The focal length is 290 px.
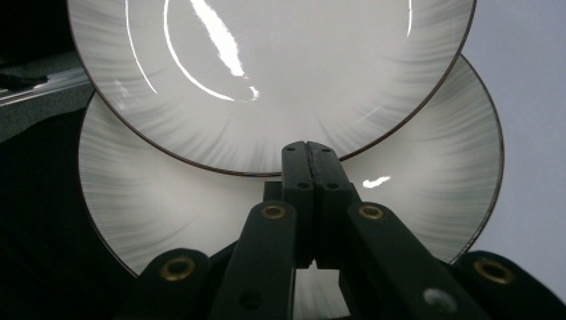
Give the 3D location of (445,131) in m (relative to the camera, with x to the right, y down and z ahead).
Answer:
(0.075, -0.013, 0.134)

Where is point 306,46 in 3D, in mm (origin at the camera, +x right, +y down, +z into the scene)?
(14, -67, 172)

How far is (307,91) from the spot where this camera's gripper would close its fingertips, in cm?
7.6

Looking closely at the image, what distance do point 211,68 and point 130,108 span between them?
51 mm

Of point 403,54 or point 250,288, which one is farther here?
point 403,54

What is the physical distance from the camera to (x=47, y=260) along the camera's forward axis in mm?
189

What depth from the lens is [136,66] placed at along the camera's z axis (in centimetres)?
15.9

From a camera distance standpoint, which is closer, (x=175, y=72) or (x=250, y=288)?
(x=250, y=288)

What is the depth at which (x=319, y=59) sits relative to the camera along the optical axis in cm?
17.1

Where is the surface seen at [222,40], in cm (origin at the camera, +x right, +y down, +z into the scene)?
(-3.6, -7.1, 17.2)

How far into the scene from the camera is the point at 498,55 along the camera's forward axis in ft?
0.640

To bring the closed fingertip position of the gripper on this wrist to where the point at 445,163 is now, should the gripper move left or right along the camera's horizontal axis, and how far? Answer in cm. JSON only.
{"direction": "right", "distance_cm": 6.3}

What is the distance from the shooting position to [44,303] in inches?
7.04

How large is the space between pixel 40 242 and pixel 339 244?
215mm

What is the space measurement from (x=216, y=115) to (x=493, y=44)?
0.642ft

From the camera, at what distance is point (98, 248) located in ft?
0.629

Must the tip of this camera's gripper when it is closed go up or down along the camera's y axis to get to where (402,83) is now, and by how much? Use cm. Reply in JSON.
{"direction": "up", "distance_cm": 4.7}

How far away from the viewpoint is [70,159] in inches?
8.73

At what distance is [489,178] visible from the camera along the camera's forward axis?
0.108 meters

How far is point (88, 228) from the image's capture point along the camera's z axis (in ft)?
0.648

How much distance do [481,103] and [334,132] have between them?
68 millimetres

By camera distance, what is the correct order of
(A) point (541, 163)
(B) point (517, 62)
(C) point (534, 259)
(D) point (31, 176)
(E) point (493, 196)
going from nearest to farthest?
(E) point (493, 196), (C) point (534, 259), (A) point (541, 163), (B) point (517, 62), (D) point (31, 176)

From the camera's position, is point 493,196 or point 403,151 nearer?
point 493,196

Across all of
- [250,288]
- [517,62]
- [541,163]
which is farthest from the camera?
[517,62]

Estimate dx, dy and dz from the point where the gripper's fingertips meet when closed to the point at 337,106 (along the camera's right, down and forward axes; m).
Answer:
(0.022, -0.037, 0.053)

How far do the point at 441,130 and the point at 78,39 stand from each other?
0.182 metres

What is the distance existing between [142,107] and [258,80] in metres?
0.067
